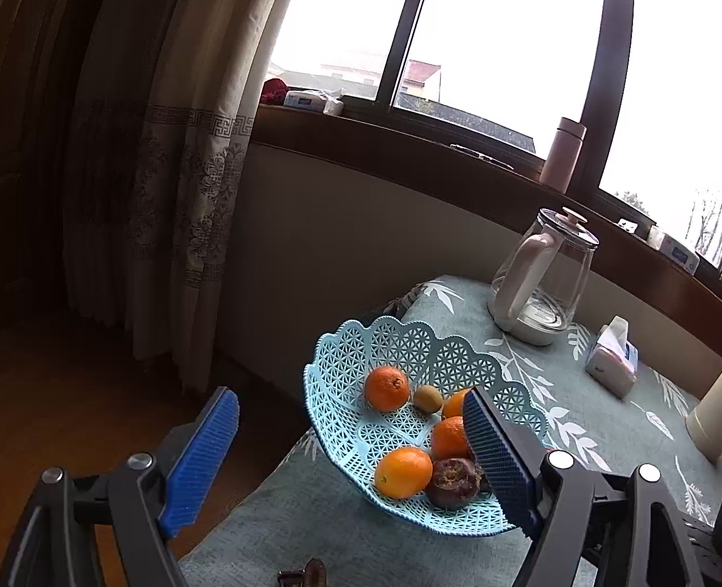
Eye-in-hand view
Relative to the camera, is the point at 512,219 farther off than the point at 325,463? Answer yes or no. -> Yes.
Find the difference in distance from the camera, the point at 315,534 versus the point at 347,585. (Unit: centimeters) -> From the viewpoint, the point at 315,534 is farther than the point at 347,585 by approximately 2.8 centimetres.
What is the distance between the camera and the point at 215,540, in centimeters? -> The estimated depth of the point at 215,540 from the camera is 16.1 centimetres.
